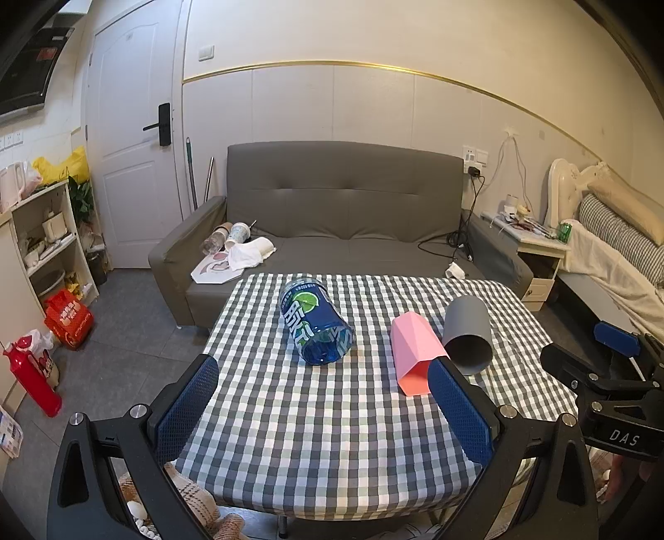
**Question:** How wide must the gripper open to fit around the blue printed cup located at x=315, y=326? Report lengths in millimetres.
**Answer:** 65 millimetres

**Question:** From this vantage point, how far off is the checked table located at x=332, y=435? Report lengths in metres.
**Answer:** 0.227 metres

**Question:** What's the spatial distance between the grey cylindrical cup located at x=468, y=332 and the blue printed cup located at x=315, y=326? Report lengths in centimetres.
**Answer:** 18.3 centimetres

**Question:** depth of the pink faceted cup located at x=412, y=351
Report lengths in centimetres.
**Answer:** 25.7 centimetres

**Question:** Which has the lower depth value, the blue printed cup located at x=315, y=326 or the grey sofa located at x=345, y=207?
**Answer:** The blue printed cup

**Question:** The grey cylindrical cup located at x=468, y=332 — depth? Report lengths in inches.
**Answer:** 10.4 inches

